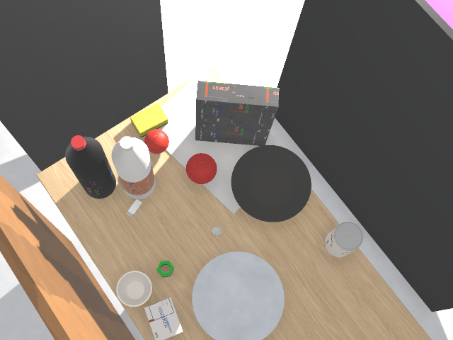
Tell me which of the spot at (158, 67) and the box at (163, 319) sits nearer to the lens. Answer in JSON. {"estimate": "box at (163, 319)"}
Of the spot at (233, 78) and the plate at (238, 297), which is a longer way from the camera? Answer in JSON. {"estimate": "spot at (233, 78)"}
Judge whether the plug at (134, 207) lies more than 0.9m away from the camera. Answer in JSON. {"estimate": true}
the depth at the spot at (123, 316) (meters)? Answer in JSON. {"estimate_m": 2.15}
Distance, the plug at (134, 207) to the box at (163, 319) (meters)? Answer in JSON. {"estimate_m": 0.31}
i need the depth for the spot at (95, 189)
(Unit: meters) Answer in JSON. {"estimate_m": 1.41}
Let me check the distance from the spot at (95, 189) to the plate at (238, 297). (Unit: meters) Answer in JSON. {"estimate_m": 0.46}
